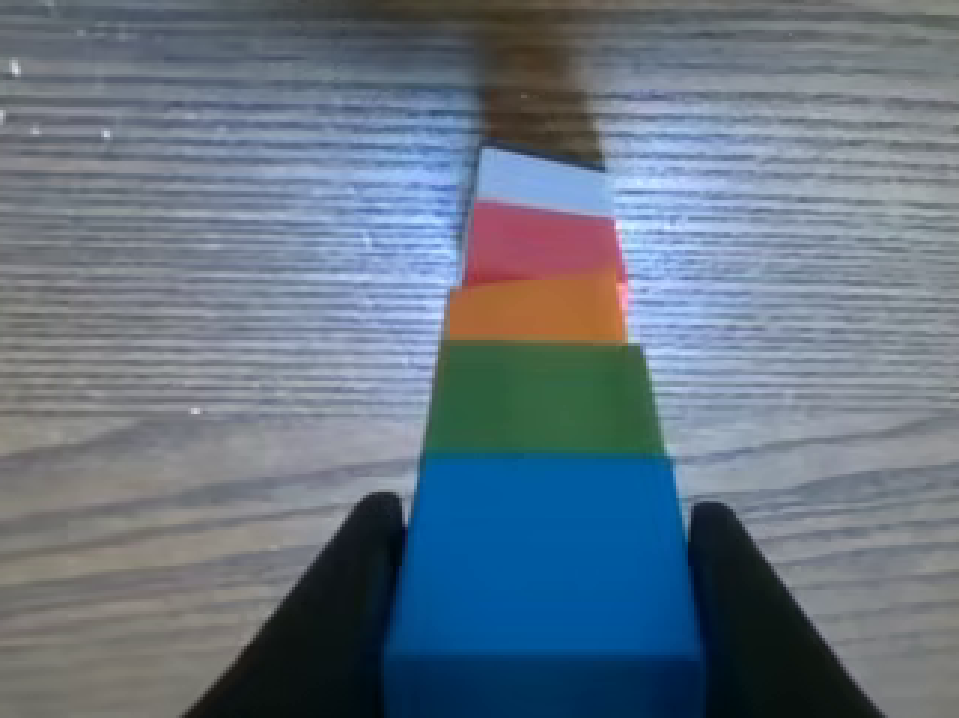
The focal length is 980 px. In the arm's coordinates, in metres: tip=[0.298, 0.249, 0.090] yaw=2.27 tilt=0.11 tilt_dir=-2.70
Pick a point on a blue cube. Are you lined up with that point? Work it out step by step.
Blue cube: at (543, 558)
Spot straight below the gripper: (543, 553)
Offset right in the image ≈ 0.000 m
Offset up in the image ≈ 0.009 m
Image right, in the arm's axes = (cos(yaw), sin(yaw)) = (cos(2.27), sin(2.27)) = (-0.644, 0.765)
Image up, in the arm's axes = (-sin(yaw), cos(yaw)) = (-0.765, -0.644)
Move = offset right × image right + offset up × image up = 0.000 × (-0.644, 0.765) + 0.009 × (-0.765, -0.644) = (-0.007, -0.006) m
Target = tip + move = (0.298, 0.249) + (-0.007, -0.006) = (0.291, 0.243) m
Length of the move = √((-0.007)² + (-0.006)²) = 0.009 m
Lined up (within 0.02 m)? 0.009 < 0.02, so yes
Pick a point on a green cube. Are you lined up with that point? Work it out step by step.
Green cube: at (543, 400)
Spot straight below the gripper: (543, 553)
Offset right in the image ≈ 0.000 m
Offset up in the image ≈ 0.009 m
Image right, in the arm's axes = (cos(yaw), sin(yaw)) = (cos(2.27), sin(2.27)) = (-0.644, 0.765)
Image up, in the arm's axes = (-sin(yaw), cos(yaw)) = (-0.765, -0.644)
Move = offset right × image right + offset up × image up = 0.000 × (-0.644, 0.765) + 0.009 × (-0.765, -0.644) = (-0.007, -0.006) m
Target = tip + move = (0.298, 0.249) + (-0.007, -0.006) = (0.291, 0.243) m
Length of the move = √((-0.007)² + (-0.006)²) = 0.009 m
Lined up (within 0.02 m)? 0.009 < 0.02, so yes
